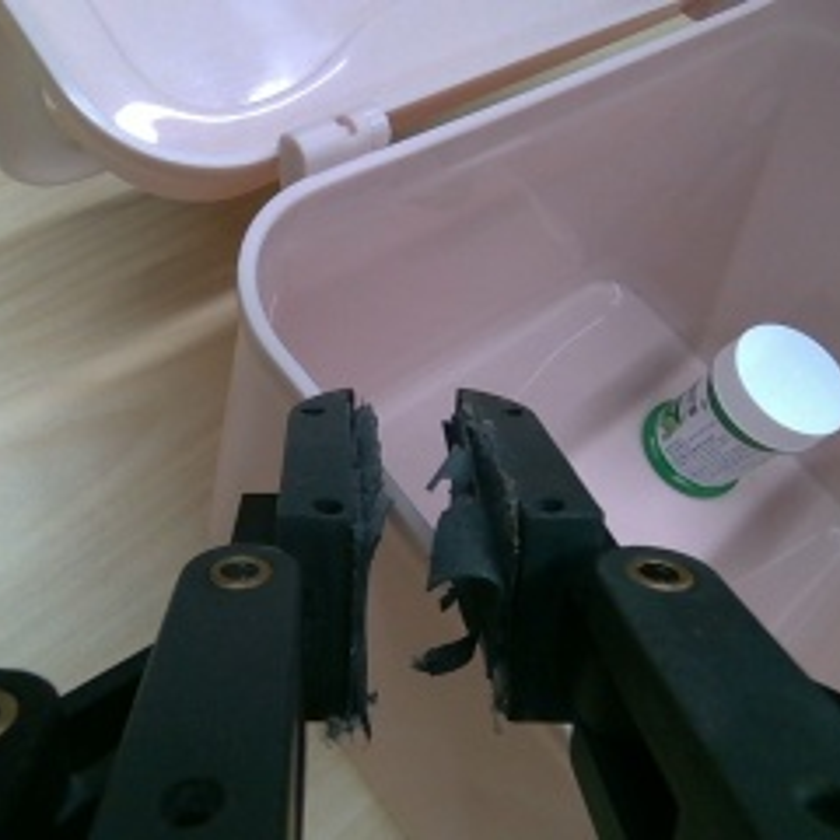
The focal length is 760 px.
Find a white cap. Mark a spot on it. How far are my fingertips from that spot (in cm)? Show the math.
Where the fingertips would meet: at (407, 470), depth ~ 11.4 cm
White cap: at (782, 393), depth ~ 23.1 cm
Ahead = object depth - fingertip depth = 23.1 - 11.4 = 11.7 cm
Right of the fingertips ~ 12.5 cm
Down from the fingertips ~ -1.6 cm
Total distance = sqrt(ahead**2 + right**2 + down**2) = sqrt(11.7**2 + 12.5**2 + (-1.6)**2) = 17.2 cm
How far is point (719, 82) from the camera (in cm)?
22.2
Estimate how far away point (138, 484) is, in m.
0.232
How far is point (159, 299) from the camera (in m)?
0.265
